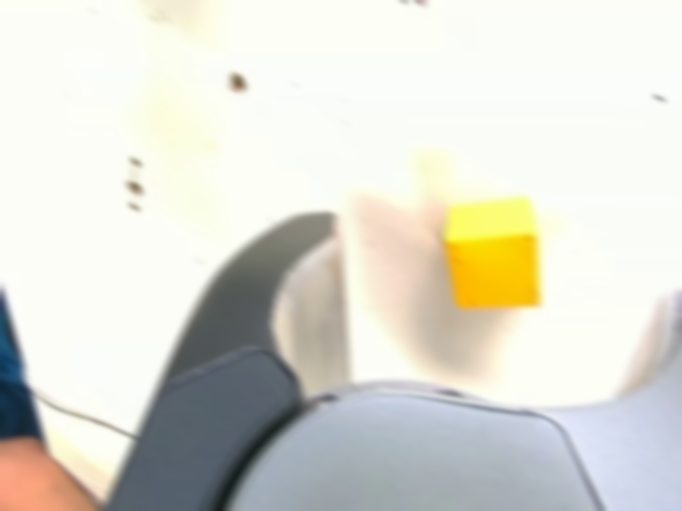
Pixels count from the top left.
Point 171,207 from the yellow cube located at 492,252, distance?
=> approx. 21.4 centimetres
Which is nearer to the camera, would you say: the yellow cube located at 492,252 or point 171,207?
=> the yellow cube located at 492,252
